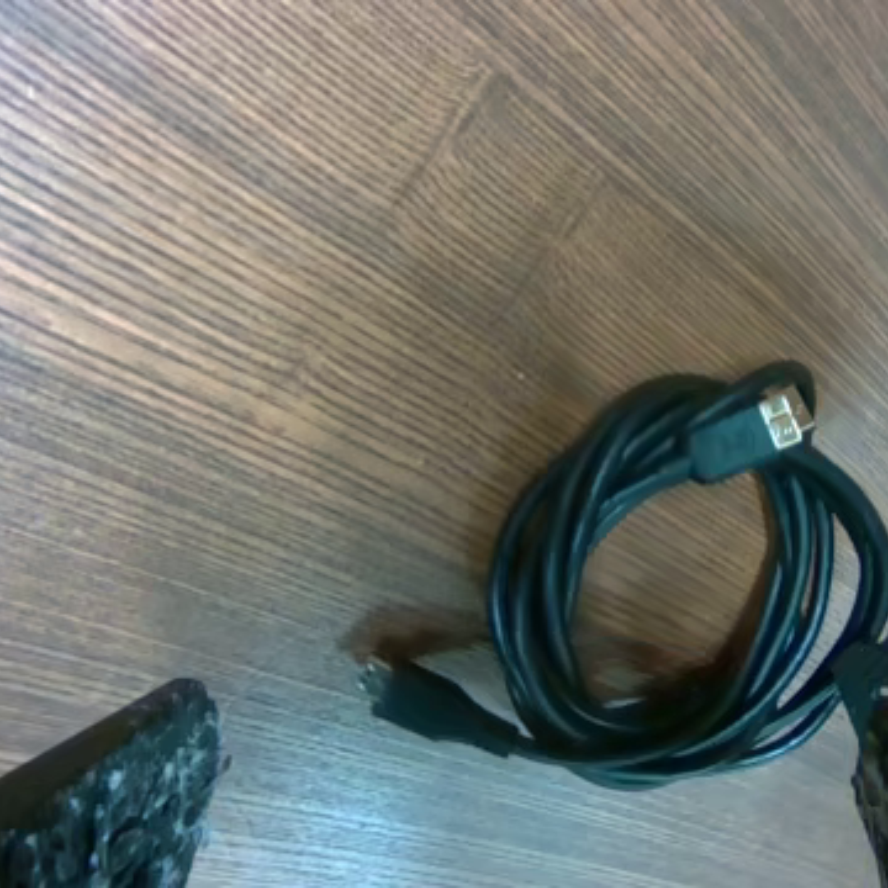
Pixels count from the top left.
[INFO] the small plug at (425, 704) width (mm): 16
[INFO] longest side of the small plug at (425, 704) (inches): 1.9
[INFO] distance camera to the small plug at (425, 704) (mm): 209
